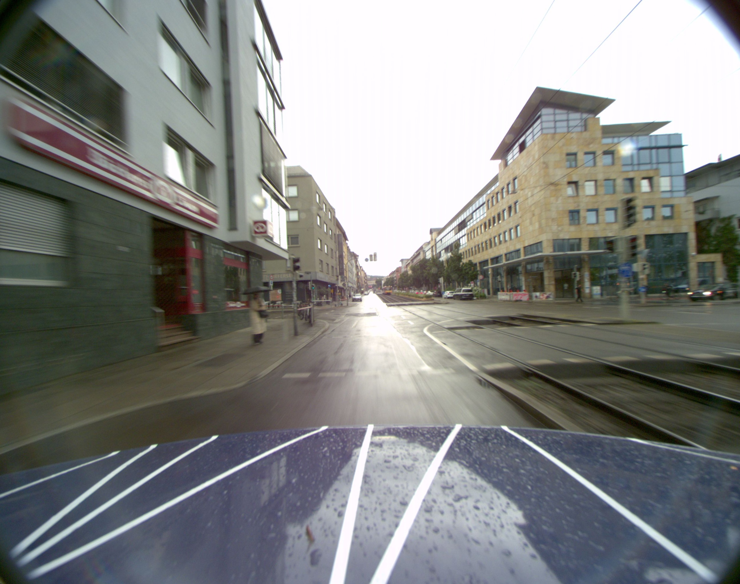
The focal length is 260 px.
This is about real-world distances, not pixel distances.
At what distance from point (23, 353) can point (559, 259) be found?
3804 cm

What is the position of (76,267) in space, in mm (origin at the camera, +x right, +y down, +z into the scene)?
(-6132, -567, 5399)

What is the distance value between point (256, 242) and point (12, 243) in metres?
7.85

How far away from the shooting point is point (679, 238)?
29889 millimetres

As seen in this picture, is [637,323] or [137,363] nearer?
[137,363]

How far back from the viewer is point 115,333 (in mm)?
5992

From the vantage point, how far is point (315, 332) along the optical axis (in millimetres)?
11260

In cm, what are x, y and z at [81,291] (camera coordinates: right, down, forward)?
(-607, -8, 544)

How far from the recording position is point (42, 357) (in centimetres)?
465

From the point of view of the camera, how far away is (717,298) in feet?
68.0

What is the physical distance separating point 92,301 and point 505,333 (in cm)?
1160

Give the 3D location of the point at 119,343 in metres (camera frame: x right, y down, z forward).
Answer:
(-5.90, 1.13, 6.08)

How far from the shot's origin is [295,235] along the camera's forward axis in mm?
33049

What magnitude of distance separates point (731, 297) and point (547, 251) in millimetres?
13574

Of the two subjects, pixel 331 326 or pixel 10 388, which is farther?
pixel 331 326

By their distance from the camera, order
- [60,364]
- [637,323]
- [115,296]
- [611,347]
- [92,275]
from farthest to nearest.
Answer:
[637,323]
[611,347]
[115,296]
[92,275]
[60,364]

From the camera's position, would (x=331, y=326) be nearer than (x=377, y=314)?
Yes

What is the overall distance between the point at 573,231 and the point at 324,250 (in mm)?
30896

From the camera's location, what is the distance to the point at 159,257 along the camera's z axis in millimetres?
8743

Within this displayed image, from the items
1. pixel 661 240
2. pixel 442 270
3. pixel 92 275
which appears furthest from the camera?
pixel 442 270

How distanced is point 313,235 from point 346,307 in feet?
33.4

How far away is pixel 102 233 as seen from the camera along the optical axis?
589 cm

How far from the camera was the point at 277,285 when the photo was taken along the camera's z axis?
33515mm
